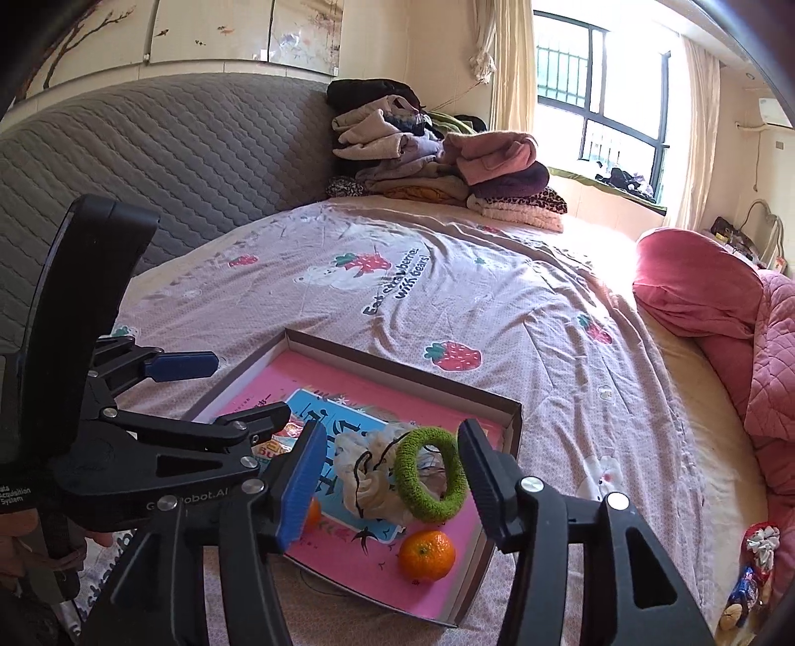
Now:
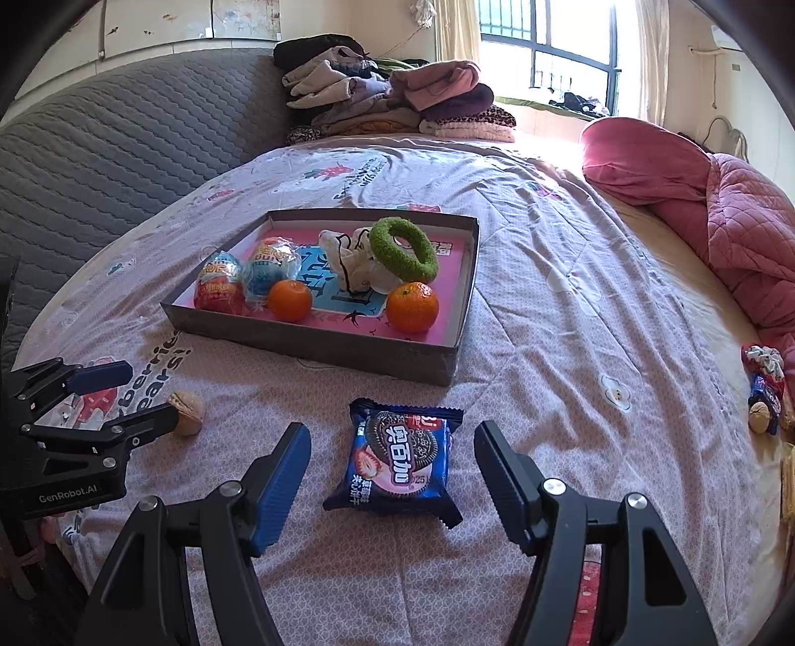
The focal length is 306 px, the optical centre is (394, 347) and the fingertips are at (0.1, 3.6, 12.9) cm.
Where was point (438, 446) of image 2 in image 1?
out of view
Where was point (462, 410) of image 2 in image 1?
out of view
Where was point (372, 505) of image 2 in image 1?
out of view
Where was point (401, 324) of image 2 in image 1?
[411, 577]
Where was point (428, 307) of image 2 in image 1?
[442, 571]
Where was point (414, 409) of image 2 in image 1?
out of view
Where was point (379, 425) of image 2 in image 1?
out of view
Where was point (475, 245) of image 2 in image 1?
[513, 437]
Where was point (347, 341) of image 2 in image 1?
[352, 585]
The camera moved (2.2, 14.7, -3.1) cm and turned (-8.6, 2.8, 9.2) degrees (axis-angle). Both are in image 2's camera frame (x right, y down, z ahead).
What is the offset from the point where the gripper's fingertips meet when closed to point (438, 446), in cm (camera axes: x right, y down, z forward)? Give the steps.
Match in image 1: out of view, so can't triangulate
Depth: about 15.4 cm
Right of the camera: about 2.3 cm
Down from the camera: about 5.2 cm
From the fingertips = (right, down, depth) - fingertips = (2.3, 5.2, 15.4) - (0.1, 3.6, 12.9) = (2.2, 1.6, 2.5) cm
Between the fingers? no
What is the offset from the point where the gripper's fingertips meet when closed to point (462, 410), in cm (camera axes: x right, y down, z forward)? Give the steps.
Match in image 1: out of view, so can't triangulate
Depth: about 18.0 cm
Right of the camera: about 4.2 cm
Down from the camera: about 3.8 cm
From the fingertips = (right, down, depth) - fingertips = (4.2, 3.8, 18.0) - (0.1, 3.6, 12.9) = (4.1, 0.2, 5.1) cm
Between the fingers? no
